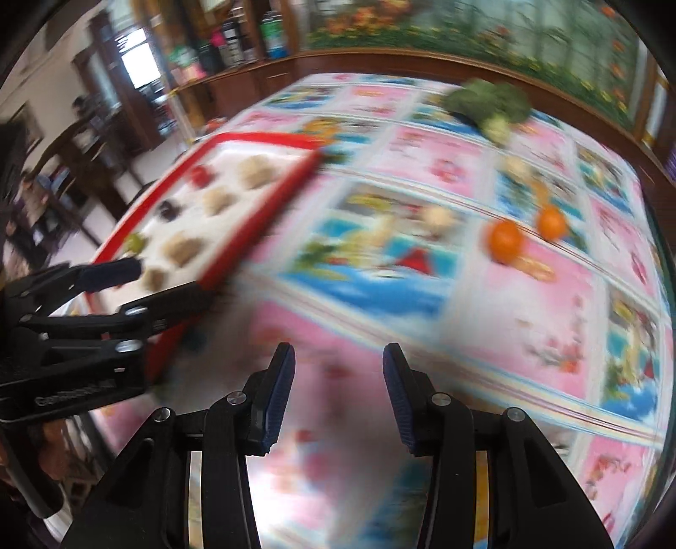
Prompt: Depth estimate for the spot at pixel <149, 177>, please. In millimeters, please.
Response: 2018 millimeters.

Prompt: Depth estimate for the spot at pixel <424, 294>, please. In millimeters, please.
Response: 174 millimeters.

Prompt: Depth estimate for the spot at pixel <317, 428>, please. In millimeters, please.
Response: 138 millimeters.

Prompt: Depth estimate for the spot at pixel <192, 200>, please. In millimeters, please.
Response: 276 millimeters.

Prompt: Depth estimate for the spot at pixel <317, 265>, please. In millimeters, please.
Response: 200 millimeters.

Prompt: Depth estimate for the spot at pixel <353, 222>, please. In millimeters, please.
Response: 218 millimeters.

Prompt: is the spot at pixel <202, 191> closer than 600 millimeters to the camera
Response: Yes.

